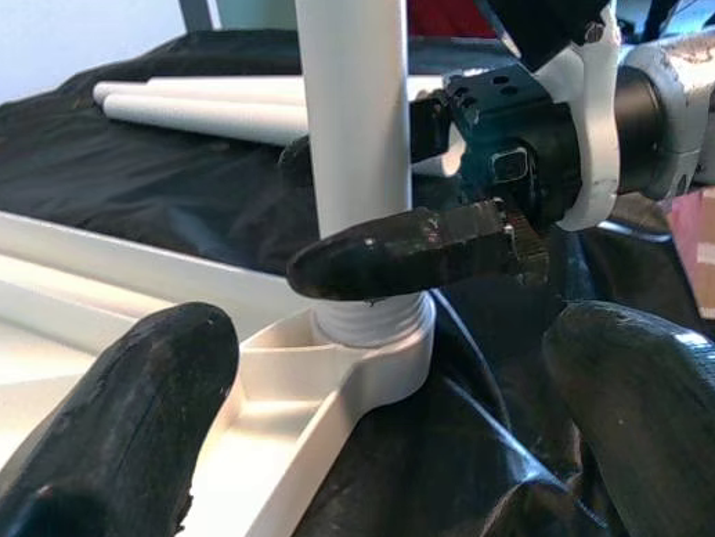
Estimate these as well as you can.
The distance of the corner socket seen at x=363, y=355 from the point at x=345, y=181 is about 2.9 inches.
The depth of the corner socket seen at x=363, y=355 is 9.0 inches.
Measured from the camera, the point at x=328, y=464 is 8.6 inches away.
